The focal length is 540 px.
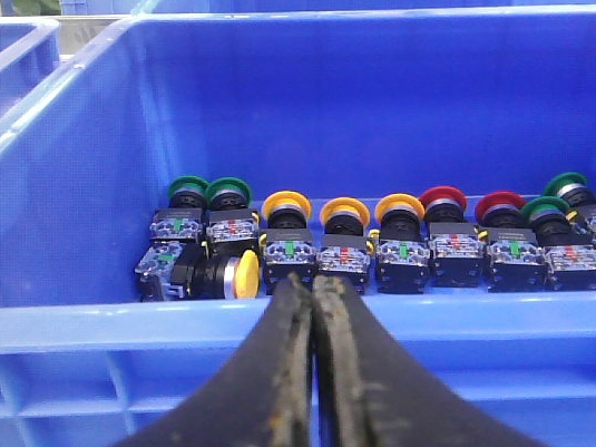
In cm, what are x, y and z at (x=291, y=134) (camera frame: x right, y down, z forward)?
(-0.5, -7.3, 44.2)

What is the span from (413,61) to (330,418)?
365 millimetres

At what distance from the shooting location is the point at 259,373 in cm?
7.9

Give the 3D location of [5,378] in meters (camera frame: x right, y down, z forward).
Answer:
(-0.082, 0.043, 0.160)

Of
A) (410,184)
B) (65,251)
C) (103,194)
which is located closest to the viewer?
(65,251)

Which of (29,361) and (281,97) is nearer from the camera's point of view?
(29,361)

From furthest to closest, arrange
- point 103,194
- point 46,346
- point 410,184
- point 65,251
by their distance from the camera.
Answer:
point 410,184 → point 103,194 → point 65,251 → point 46,346

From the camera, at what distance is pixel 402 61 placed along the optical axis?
408 millimetres

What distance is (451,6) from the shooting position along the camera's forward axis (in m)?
0.695

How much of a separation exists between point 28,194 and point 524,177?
1.262 feet

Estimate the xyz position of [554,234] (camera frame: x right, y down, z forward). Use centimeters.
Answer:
(18.2, 0.8, 38.7)

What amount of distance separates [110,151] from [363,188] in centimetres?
21.6

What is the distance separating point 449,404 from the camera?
69 mm

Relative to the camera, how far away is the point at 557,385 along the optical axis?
0.559ft

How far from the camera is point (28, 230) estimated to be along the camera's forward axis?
0.792 feet

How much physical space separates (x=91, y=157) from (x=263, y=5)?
463mm

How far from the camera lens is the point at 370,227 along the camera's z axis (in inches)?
17.27

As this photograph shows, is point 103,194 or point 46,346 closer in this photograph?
point 46,346

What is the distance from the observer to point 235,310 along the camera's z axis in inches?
5.99

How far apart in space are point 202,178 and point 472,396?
337 millimetres

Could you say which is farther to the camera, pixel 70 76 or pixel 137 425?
pixel 70 76

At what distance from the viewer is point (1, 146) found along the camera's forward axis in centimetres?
22.7

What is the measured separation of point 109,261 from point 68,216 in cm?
6.0
